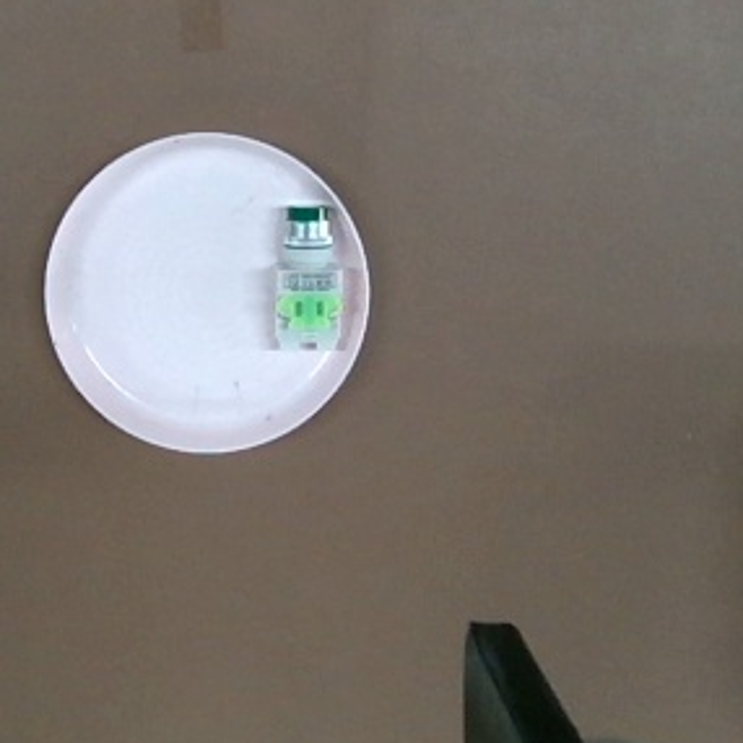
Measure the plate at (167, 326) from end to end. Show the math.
Real size ≈ 18.7 cm
Edges: (45, 293), (370, 293)
Size in the image = 370 - 45 = 325 px
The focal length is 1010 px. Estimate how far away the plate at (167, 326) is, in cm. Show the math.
Depth = focal length * real size / size in the image = 1010 * 18.7 / 325 = 58.1 cm
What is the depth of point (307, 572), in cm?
61.4
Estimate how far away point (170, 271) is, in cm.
58.6
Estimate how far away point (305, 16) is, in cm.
56.8
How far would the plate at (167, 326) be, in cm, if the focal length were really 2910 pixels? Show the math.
Depth = focal length * real size / size in the image = 2910 * 18.7 / 325 = 167.4 cm
